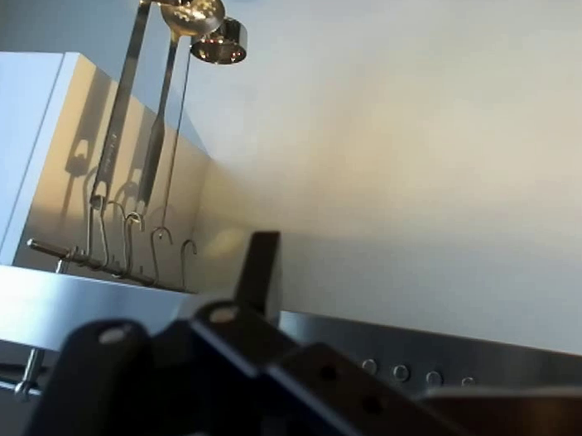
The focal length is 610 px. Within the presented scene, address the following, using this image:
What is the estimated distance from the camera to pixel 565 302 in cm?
74.6

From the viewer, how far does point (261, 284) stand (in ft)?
0.432

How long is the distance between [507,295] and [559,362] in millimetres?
490

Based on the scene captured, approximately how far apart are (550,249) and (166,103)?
1.781ft

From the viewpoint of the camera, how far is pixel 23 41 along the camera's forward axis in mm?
1110

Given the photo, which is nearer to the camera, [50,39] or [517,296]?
[517,296]

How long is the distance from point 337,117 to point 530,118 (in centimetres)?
28.4

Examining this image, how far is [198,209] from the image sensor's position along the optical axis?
94.6cm

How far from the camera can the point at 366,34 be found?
958 mm

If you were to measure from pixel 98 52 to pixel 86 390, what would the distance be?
1.044 metres

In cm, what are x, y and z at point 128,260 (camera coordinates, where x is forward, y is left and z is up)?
(71.1, 18.5, -4.8)

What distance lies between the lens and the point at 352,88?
3.086 feet

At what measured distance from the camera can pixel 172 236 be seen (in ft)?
2.779

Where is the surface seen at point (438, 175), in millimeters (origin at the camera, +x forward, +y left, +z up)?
(855, -211, 60)

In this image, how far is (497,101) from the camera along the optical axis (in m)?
0.856

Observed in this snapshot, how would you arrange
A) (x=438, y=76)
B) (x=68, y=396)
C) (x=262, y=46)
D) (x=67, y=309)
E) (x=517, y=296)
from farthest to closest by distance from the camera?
1. (x=262, y=46)
2. (x=438, y=76)
3. (x=517, y=296)
4. (x=67, y=309)
5. (x=68, y=396)

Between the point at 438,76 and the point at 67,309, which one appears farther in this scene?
the point at 438,76

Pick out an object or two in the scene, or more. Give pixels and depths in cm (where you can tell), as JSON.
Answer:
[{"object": "round buttons", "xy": [401, 373], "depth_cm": 32.9}, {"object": "rim band", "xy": [521, 424]}]
